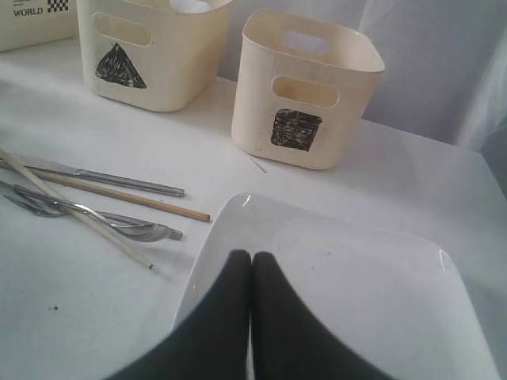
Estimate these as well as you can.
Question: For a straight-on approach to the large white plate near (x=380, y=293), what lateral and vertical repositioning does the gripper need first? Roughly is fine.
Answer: The move is 12 cm to the right and 16 cm down.

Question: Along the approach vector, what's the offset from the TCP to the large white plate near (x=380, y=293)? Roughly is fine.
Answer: Approx. 20 cm.

